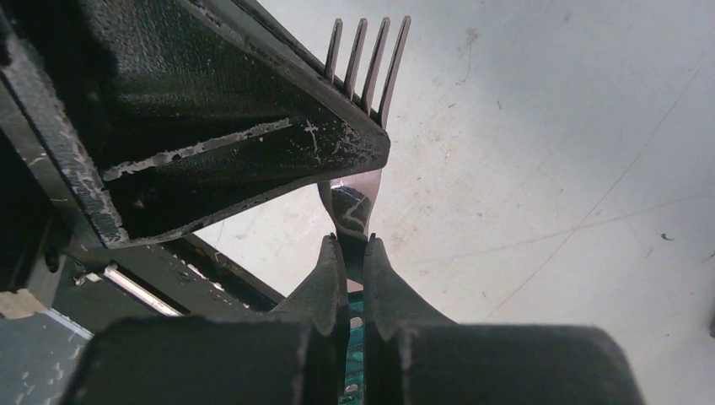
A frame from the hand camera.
Operator: What is the distance between the camera and the spot at column 414, row 250 in mm? No need to be exact.
Robot: 317mm
Operator: What is the distance between the camera and the spot at column 664, row 100 in mm? No need to be exact.
Robot: 281mm
Operator: What is the distance between the camera and the spot at column 484, row 43 in mm? No need to be exact.
Robot: 273mm
Operator: What is the distance between the camera and the spot at column 382, row 251 in mm? No need to be exact.
Robot: 129mm
